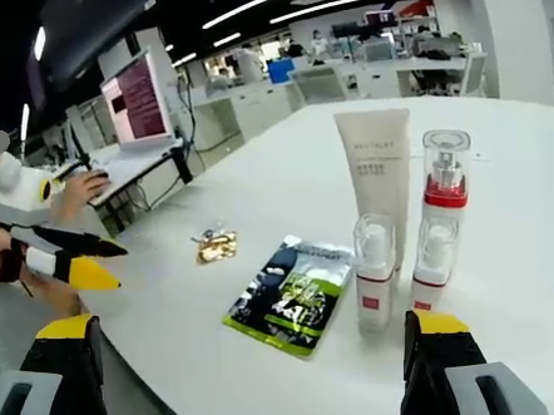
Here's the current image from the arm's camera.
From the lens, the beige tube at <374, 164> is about 203 mm away.
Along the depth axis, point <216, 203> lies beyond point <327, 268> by 246 mm.
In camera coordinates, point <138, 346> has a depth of 270 mm.
